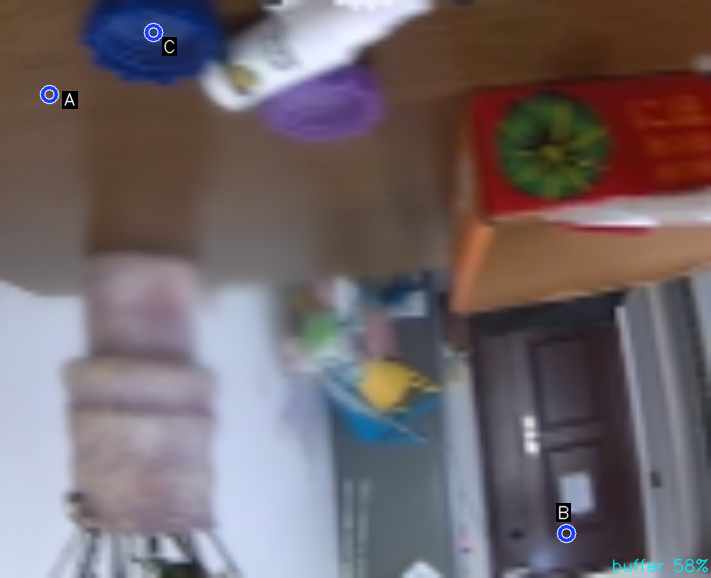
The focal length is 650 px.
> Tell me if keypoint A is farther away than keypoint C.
yes
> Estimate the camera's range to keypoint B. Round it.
172 inches
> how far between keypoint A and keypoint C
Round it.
4 inches
